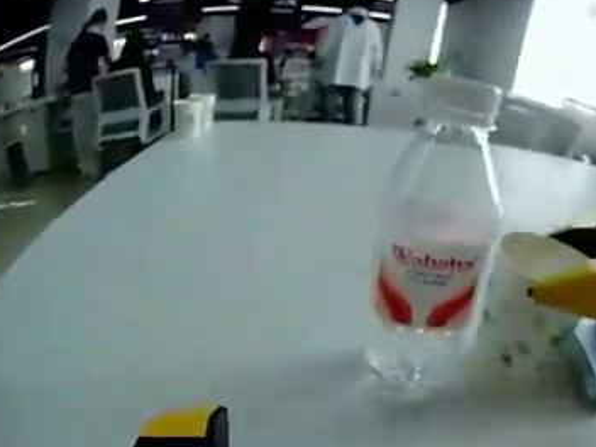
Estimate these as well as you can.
Which is more close to camera, the cup at (535, 322) or the spot at pixel (261, 182)? Use a full sentence.
Answer: Measured from the camera, the closer of the cup at (535, 322) and the spot at pixel (261, 182) is the cup at (535, 322).
dist the spot at pixel (144, 319) to the cup at (535, 322), in centimeters? A rough figure will do. Use a full sentence.
Answer: Measured point to point, the spot at pixel (144, 319) and the cup at (535, 322) are 28cm apart.
Which lies at a shorter distance from the camera: the spot at pixel (154, 70) or the spot at pixel (391, 351)? Use a full sentence.
Answer: Weighing the spot at pixel (154, 70) against the spot at pixel (391, 351) for camera distance, the nearer is the spot at pixel (391, 351).
How far off is the spot at pixel (281, 219) from whoever took this picture, in centimeters? A rough figure will do. Use a full sentence.
Answer: The photo places the spot at pixel (281, 219) at a depth of 41cm.
